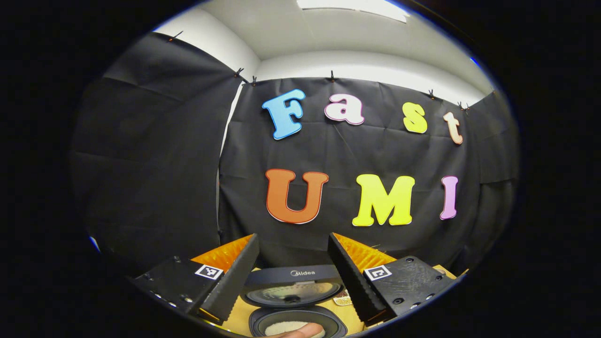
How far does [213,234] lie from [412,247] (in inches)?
41.98

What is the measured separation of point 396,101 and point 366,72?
377 mm

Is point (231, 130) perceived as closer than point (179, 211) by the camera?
No

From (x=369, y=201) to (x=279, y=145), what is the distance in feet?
1.743

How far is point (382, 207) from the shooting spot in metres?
0.606

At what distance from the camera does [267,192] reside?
681 millimetres

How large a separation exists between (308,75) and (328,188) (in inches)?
35.55

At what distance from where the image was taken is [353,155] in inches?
26.67

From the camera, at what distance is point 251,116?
78.3cm

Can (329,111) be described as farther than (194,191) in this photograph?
Yes

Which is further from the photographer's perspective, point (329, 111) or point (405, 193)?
point (329, 111)

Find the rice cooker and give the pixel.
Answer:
[293, 289]

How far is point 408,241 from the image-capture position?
53.4 cm

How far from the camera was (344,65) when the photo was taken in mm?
838

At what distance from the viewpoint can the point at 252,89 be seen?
32.28 inches

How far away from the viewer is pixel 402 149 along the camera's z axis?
627mm

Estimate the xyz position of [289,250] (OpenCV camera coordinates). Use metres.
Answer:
(-0.046, 0.430, 0.625)

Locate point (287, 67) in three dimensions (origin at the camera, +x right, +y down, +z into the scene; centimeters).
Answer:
(-9.7, -95.1, 94.0)
